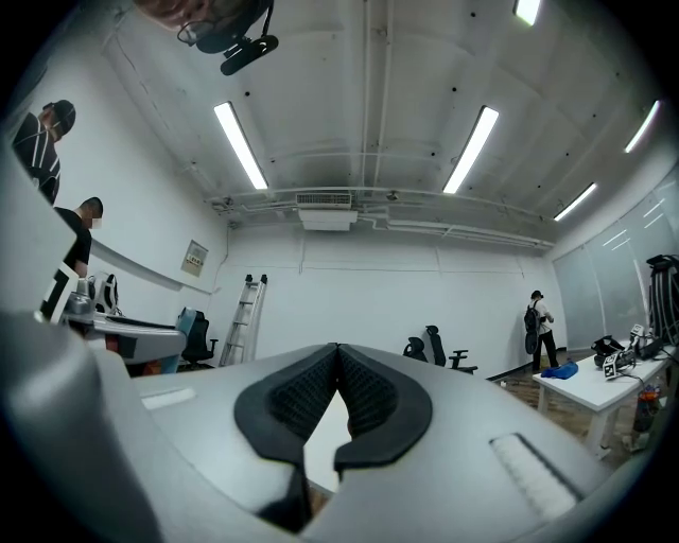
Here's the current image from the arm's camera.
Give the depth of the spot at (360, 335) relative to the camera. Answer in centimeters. 954
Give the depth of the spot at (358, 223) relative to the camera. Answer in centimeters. 1210
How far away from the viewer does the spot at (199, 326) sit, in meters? 9.04
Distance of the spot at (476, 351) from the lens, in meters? 8.15
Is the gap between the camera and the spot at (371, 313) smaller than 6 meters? nope
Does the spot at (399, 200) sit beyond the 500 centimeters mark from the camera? yep
